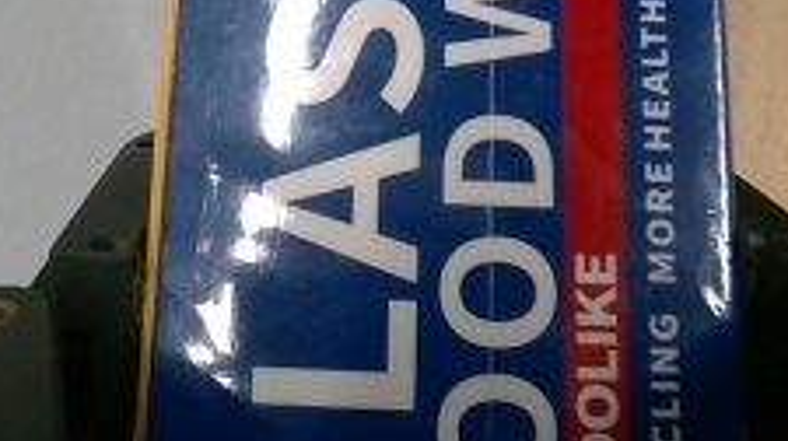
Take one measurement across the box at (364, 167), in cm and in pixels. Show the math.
Real size ≈ 4.6 cm
Edges: (159, 167), (726, 167)
Size in pixels = 726 - 159 = 567 px
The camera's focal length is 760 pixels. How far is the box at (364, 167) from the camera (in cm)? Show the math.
Distance from the camera = focal length · real size / size in pixels = 760 · 4.6 / 567 = 6.2 cm
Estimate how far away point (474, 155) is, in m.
0.061
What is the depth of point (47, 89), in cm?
17.2
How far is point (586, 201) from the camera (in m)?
0.061
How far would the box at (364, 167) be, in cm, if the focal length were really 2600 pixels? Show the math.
Distance from the camera = focal length · real size / size in pixels = 2600 · 4.6 / 567 = 21.1 cm
